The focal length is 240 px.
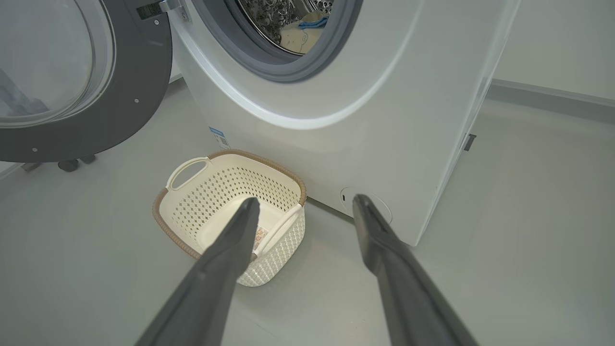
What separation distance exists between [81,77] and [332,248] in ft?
1.79

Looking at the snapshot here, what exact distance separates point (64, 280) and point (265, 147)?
0.56 metres

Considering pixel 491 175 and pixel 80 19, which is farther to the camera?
pixel 491 175

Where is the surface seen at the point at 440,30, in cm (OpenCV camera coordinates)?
(12.0, -12.6, 20.5)

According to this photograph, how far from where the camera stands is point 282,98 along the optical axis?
427mm

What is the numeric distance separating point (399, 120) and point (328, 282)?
0.32m

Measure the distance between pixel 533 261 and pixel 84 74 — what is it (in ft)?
2.80

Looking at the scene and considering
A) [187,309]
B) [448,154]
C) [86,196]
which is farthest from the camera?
[86,196]

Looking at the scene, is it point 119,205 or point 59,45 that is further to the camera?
point 119,205

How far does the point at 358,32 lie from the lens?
0.882ft

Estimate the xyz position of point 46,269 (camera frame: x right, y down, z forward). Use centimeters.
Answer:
(-64.0, 24.1, 54.8)

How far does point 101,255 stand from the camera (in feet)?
1.82

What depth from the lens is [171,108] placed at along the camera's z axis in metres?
1.07

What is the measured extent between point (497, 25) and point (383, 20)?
104mm

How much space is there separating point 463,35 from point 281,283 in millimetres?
457

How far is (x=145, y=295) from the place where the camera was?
0.47 metres

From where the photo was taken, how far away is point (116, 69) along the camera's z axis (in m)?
0.40

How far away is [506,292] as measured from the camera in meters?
0.39

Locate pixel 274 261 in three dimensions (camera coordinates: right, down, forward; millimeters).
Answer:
(-54, 153, 406)

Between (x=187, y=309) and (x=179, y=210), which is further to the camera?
(x=179, y=210)

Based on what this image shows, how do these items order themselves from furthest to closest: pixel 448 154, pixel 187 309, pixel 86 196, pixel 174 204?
pixel 86 196, pixel 174 204, pixel 448 154, pixel 187 309

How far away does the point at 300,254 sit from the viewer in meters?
0.49

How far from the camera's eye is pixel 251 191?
610mm
